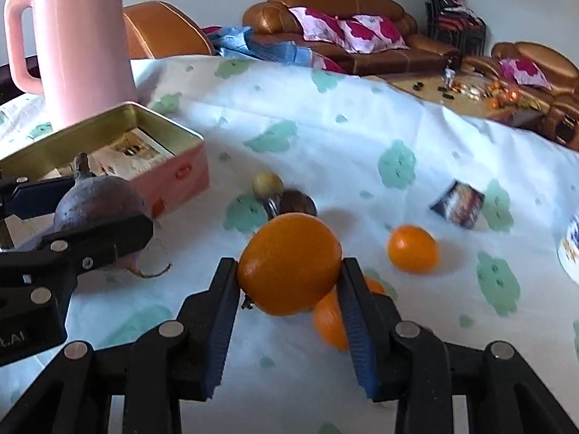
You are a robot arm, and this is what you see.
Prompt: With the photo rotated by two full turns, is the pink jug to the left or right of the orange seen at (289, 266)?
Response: left

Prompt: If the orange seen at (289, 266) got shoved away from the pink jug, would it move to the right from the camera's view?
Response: yes

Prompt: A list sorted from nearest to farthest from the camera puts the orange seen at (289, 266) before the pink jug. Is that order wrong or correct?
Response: correct

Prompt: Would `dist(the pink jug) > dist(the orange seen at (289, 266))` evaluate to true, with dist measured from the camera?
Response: yes

